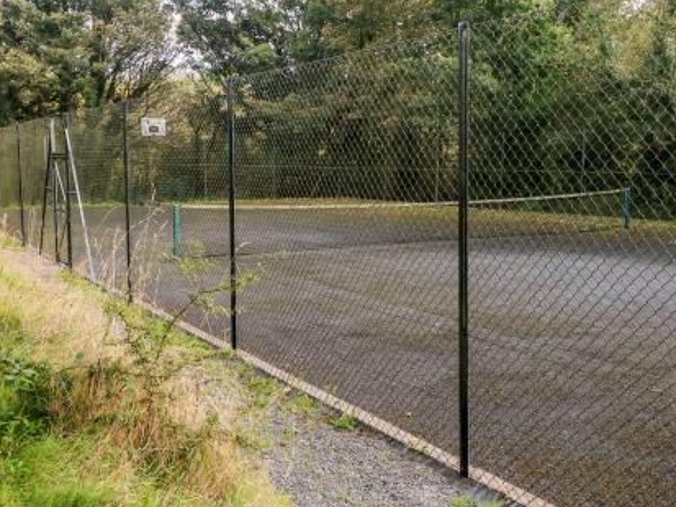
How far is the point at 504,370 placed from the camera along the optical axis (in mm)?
5824

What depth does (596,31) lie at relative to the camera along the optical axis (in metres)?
4.47

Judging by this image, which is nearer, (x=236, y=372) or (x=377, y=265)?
(x=236, y=372)

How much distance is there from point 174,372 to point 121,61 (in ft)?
96.0

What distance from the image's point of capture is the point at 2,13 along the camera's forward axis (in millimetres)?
28015

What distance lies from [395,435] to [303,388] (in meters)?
1.02

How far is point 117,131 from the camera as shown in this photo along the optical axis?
10649mm

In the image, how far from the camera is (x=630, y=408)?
493 cm

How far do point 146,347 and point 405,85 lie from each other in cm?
581

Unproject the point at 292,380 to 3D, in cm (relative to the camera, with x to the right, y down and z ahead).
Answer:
(-34, 91, 518)

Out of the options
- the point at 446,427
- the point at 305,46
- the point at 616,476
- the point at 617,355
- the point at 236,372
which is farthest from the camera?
the point at 305,46

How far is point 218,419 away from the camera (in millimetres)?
3370

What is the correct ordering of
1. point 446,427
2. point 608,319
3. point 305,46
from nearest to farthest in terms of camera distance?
1. point 446,427
2. point 608,319
3. point 305,46

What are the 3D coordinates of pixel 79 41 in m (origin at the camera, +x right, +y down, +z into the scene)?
(-10.45, -8.58, 28.20)

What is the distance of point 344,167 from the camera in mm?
8506

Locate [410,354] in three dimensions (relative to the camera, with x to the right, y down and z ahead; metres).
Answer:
(0.60, 0.86, 6.24)

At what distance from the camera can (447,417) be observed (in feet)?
15.3

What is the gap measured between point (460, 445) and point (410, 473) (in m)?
0.29

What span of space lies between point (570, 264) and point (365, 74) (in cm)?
471

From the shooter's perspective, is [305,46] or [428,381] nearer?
[428,381]

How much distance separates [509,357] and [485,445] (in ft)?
7.13

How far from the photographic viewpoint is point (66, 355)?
3.97 metres

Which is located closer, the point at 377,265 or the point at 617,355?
the point at 617,355
